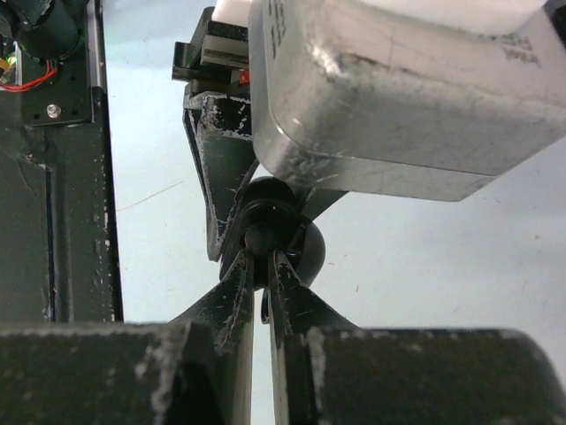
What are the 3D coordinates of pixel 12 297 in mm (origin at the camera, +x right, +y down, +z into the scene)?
(-270, 84, 362)

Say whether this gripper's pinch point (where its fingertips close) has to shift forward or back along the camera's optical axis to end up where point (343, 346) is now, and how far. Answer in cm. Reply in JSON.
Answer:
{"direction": "back", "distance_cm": 11.6}

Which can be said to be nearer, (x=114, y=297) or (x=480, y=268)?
(x=114, y=297)

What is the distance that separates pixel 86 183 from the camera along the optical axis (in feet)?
1.281

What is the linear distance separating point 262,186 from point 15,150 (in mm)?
363

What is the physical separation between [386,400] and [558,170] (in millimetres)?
525

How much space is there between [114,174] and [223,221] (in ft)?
0.918

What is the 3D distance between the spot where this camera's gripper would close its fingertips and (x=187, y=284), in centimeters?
26.0

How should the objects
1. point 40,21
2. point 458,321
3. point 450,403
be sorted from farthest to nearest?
point 458,321
point 40,21
point 450,403

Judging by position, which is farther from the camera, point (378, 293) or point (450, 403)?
point (378, 293)

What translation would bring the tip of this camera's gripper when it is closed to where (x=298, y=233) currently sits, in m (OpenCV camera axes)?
(0.014, -0.009, 0.005)

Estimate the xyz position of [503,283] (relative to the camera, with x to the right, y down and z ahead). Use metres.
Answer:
(0.238, 0.077, 0.421)

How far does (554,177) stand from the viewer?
0.449 m

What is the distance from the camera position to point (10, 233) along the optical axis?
1.220ft

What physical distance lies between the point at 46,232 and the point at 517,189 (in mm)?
514

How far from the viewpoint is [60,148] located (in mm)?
394

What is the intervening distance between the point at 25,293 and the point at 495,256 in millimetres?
495

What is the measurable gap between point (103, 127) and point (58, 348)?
0.428 m

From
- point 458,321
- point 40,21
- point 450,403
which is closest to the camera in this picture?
point 450,403

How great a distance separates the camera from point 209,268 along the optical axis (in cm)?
39.0

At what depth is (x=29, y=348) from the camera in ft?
0.104

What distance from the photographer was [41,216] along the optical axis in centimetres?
37.8

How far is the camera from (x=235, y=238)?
159mm

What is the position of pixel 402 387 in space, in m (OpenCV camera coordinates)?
(0.010, 0.014, 0.031)

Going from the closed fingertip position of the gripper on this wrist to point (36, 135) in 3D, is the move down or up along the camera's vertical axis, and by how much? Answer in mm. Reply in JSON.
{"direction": "up", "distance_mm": 100}

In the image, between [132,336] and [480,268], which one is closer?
[132,336]

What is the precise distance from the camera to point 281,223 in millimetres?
153
